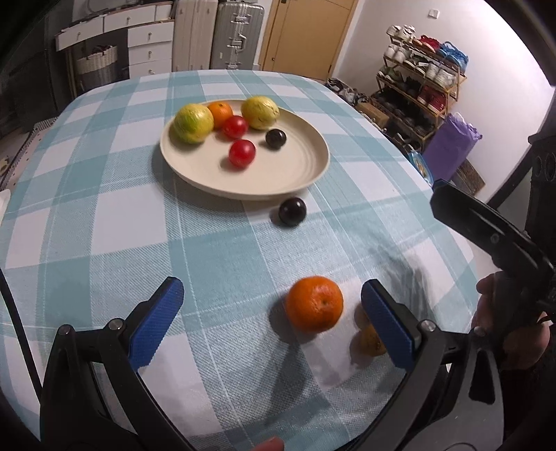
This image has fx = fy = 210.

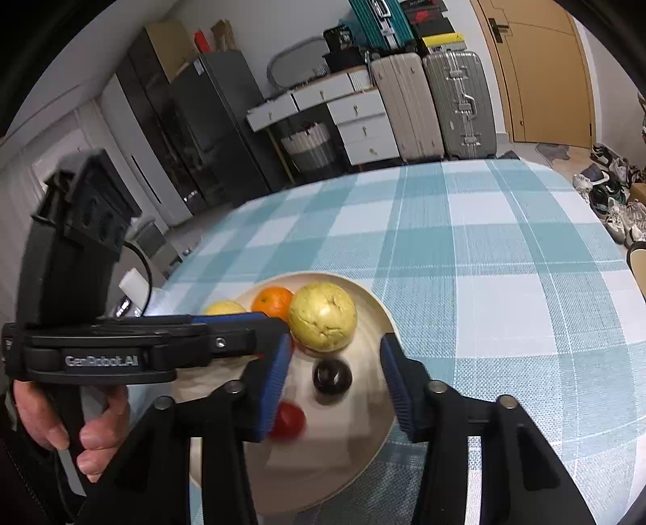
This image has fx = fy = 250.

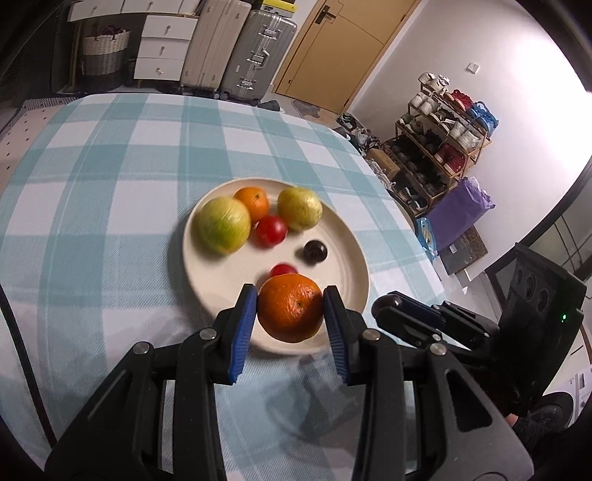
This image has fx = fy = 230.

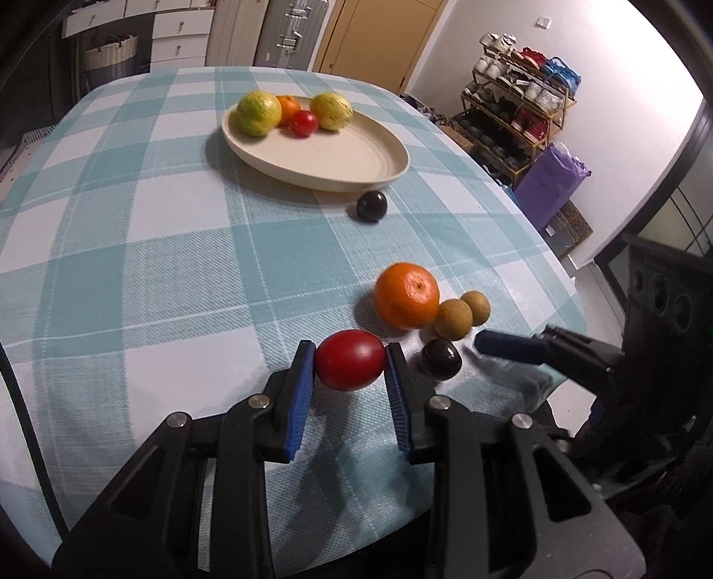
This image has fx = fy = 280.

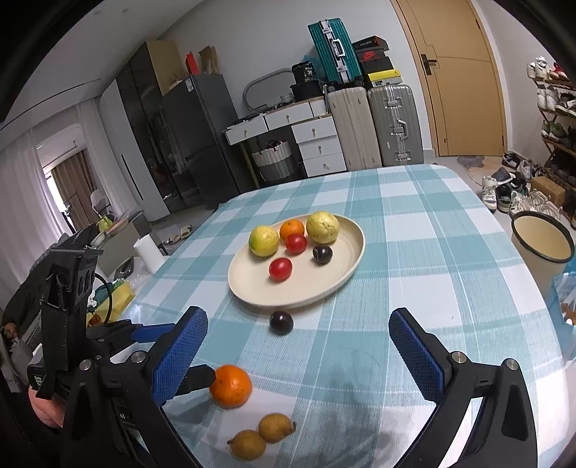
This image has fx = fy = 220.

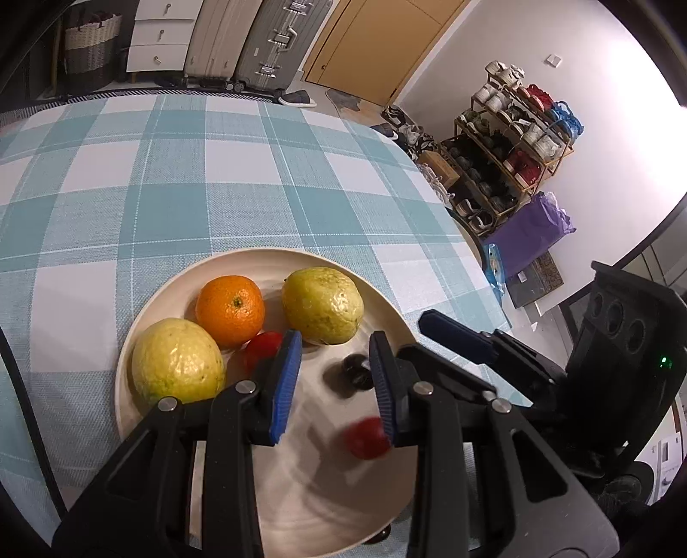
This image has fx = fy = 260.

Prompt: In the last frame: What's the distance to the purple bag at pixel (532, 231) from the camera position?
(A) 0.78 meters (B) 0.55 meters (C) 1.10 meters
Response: C

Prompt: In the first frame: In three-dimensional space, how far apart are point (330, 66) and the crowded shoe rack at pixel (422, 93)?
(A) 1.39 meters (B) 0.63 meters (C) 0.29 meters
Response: A

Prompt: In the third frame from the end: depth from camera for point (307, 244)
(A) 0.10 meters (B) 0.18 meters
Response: B

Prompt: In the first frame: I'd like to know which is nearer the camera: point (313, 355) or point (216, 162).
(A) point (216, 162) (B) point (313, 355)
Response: B

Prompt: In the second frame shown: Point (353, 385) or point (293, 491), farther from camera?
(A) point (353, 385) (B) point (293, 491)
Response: A

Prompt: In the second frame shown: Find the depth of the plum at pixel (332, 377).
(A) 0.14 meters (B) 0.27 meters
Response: A

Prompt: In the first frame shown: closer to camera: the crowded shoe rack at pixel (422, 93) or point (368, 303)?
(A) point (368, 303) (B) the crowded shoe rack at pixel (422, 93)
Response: A

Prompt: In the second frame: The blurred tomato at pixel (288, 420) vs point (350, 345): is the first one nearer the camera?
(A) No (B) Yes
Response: B

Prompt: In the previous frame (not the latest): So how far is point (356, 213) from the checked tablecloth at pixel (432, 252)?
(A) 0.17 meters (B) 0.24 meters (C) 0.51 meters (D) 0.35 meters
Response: A

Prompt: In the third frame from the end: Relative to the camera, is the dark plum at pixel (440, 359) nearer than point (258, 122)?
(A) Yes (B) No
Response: A

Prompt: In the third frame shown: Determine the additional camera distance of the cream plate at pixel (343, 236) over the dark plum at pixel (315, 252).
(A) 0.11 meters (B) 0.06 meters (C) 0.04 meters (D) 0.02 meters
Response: C

